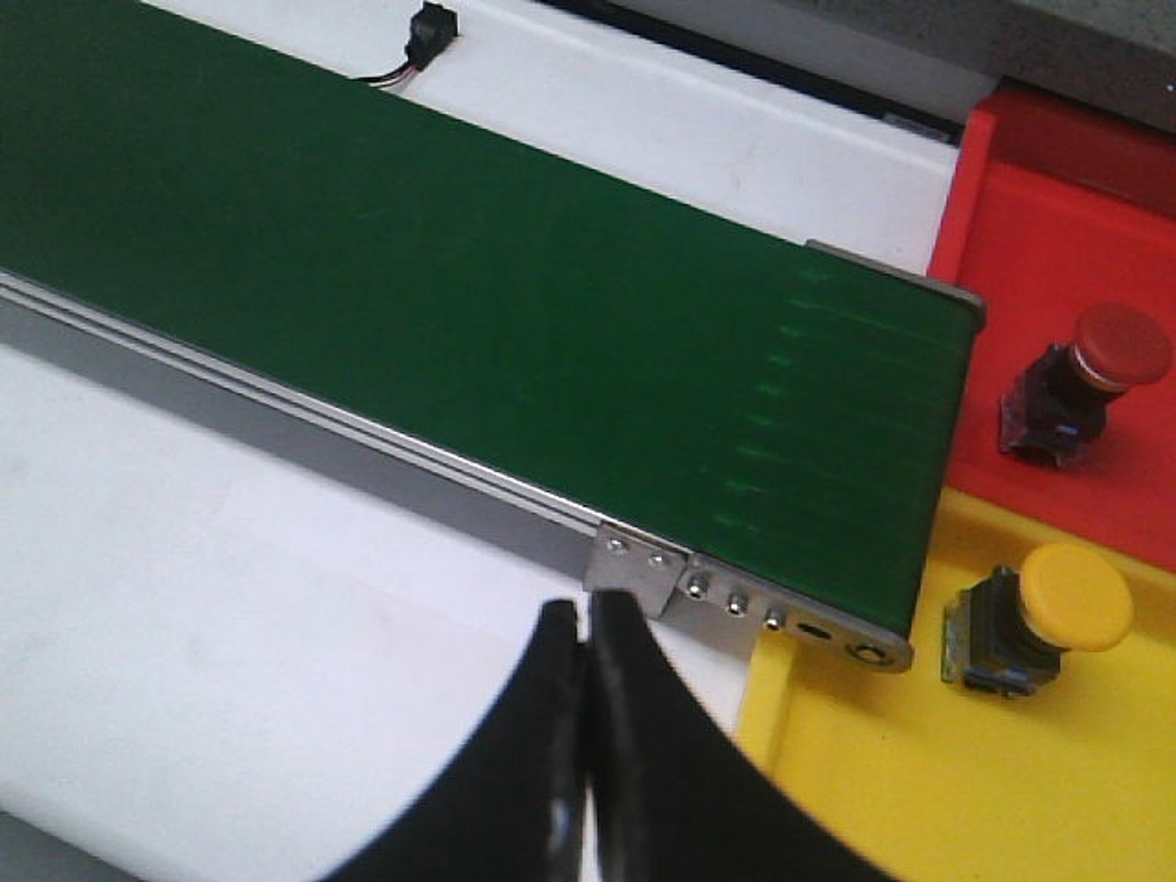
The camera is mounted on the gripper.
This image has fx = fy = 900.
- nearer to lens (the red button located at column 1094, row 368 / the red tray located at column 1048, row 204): The red button
